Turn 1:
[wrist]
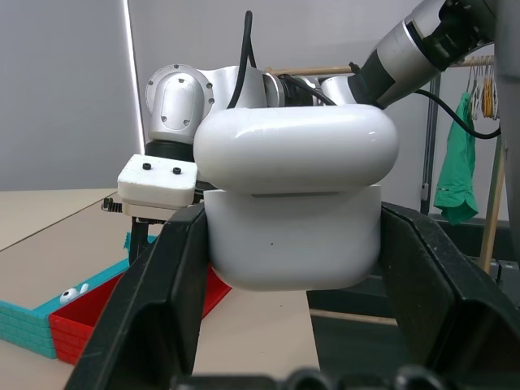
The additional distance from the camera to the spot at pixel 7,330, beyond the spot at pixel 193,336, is 15.9 centimetres.
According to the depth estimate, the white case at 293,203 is 8.6 centimetres from the camera.
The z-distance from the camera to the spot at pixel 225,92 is 28.5 centimetres.
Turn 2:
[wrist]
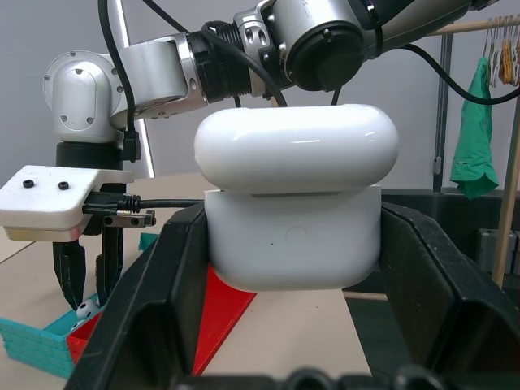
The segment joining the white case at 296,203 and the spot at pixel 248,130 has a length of 2.4 centimetres.
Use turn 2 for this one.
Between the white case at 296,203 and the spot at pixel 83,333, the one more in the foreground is the white case at 296,203.
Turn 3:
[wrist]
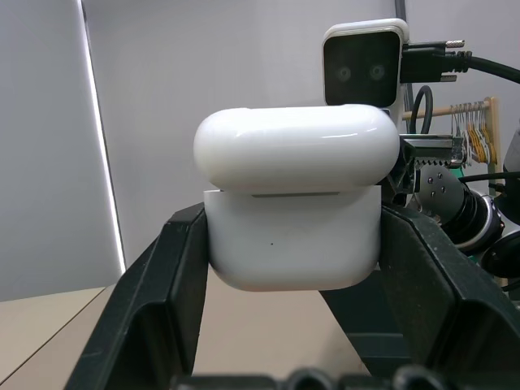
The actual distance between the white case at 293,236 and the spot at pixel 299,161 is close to 2.4 centimetres.
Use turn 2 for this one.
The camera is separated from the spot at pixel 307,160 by 7.3 centimetres.
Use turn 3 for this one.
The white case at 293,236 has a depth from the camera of 8.8 centimetres.
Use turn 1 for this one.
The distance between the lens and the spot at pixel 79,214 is 54.4 centimetres.
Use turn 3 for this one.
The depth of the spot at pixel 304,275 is 8.8 centimetres.
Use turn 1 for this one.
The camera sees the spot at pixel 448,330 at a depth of 6.0 centimetres.
